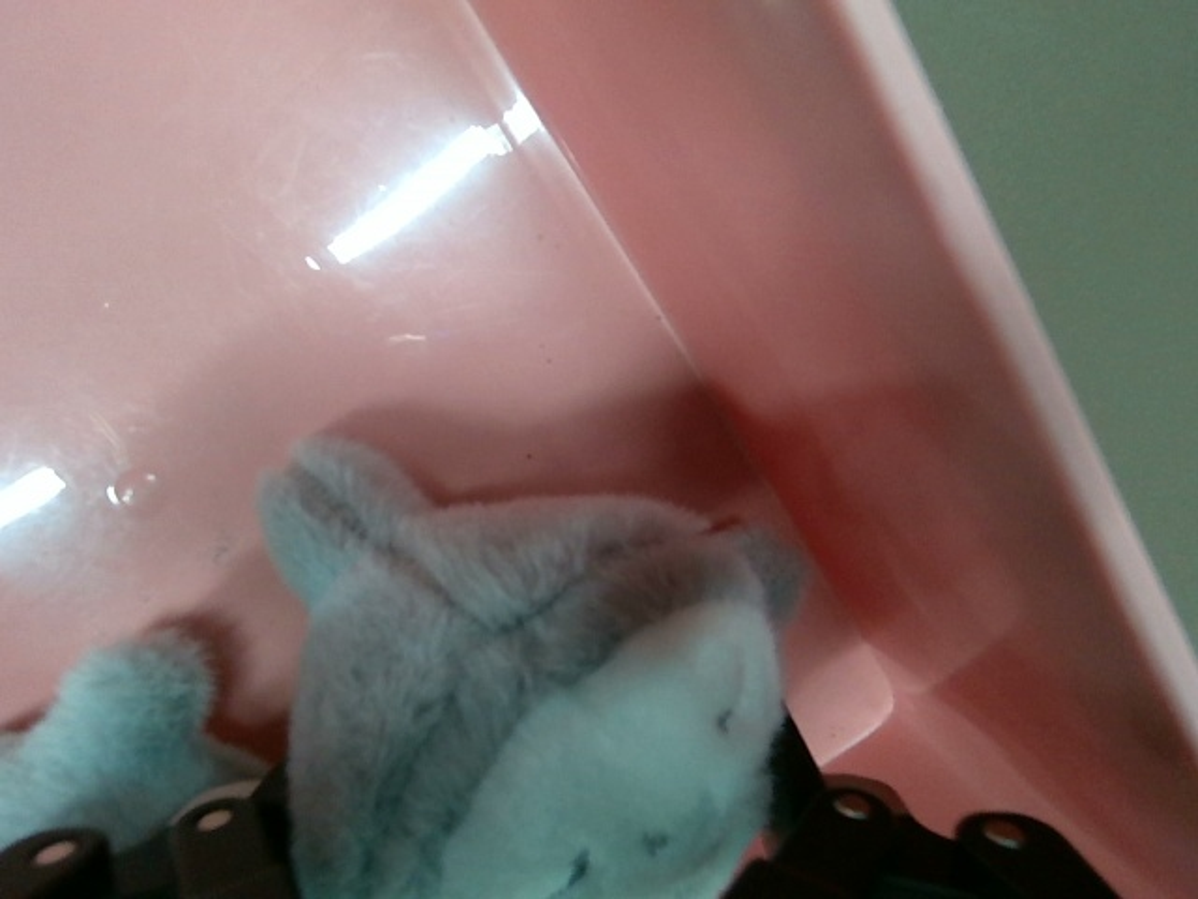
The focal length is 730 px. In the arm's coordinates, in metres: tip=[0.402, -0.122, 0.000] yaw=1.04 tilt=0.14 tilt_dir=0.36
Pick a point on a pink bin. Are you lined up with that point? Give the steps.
Pink bin: at (667, 248)
Where the gripper would land: (554, 703)
Error right in the picture ~ 0.021 m
Error up in the picture ~ 0.100 m
Picture right, in the arm's axes = (cos(yaw), sin(yaw)) = (cos(1.04), sin(1.04)) = (0.506, 0.862)
Picture up, in the arm's axes = (-sin(yaw), cos(yaw)) = (-0.862, 0.506)
Move = error right * picture right + error up * picture up = 0.021 * (0.506, 0.862) + 0.100 * (-0.862, 0.506) = (-0.076, 0.069) m
Target = tip + move = (0.402, -0.122) + (-0.076, 0.069) = (0.326, -0.053) m
Length of the move = sqrt((-0.076)**2 + 0.069**2) = 0.103 m
Lined up (within 0.02 m)? 0.103 >= 0.02, so no
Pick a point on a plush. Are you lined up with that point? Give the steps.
Plush: at (538, 712)
Where the gripper would land: (554, 703)
Error right in the picture ~ -0.004 m
Error up in the picture ~ 0.027 m
Picture right, in the arm's axes = (cos(yaw), sin(yaw)) = (cos(1.04), sin(1.04)) = (0.506, 0.862)
Picture up, in the arm's axes = (-sin(yaw), cos(yaw)) = (-0.862, 0.506)
Move = error right * picture right + error up * picture up = -0.004 * (0.506, 0.862) + 0.027 * (-0.862, 0.506) = (-0.025, 0.010) m
Target = tip + move = (0.402, -0.122) + (-0.025, 0.010) = (0.377, -0.112) m
Length of the move = sqrt((-0.025)**2 + 0.010**2) = 0.027 m
Lined up (within 0.02 m)? 0.027 >= 0.02, so no
